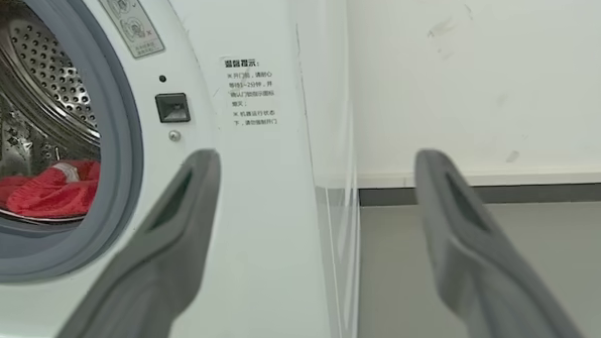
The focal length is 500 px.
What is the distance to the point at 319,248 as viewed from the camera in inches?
15.10

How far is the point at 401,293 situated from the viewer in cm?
84.4

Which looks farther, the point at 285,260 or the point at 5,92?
the point at 5,92

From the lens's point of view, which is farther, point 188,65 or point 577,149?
point 577,149

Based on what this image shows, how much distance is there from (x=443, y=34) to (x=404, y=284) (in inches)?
17.52

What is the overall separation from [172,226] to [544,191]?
1.028 m

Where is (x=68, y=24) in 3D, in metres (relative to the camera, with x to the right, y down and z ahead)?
(-0.160, -0.100, 0.338)

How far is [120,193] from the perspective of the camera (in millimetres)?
404

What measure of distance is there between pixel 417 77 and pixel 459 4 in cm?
14.8

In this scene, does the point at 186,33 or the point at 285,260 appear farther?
the point at 285,260

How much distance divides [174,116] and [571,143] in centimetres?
83.1

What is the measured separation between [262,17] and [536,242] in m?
0.792

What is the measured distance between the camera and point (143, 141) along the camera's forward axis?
14.94 inches

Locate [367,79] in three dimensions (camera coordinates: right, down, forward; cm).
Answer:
(12.7, -17.3, 94.2)

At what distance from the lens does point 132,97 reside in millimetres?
363

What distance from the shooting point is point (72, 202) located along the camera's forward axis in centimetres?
50.6

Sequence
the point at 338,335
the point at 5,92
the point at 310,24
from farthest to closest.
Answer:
the point at 5,92 → the point at 338,335 → the point at 310,24

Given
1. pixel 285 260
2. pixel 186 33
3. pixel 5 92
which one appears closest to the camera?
pixel 186 33

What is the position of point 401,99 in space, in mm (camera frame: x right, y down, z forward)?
(194, -135, 949)

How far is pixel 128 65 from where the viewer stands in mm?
348

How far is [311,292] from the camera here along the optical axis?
15.97 inches

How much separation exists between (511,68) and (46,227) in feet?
2.555

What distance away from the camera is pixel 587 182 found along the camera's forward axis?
945 millimetres
